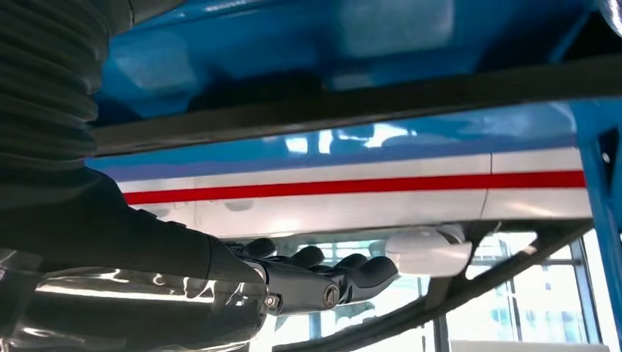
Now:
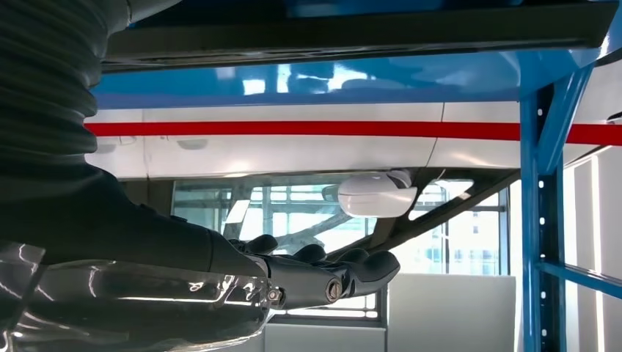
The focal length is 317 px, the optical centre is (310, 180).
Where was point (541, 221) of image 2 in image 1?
out of view
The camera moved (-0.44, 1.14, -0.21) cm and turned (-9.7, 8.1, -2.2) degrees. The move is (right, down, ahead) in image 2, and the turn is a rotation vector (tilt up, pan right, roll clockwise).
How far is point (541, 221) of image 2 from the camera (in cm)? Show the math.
Same point in image 1: out of view, so can't triangulate
Estimated depth ≈ 47.0 cm
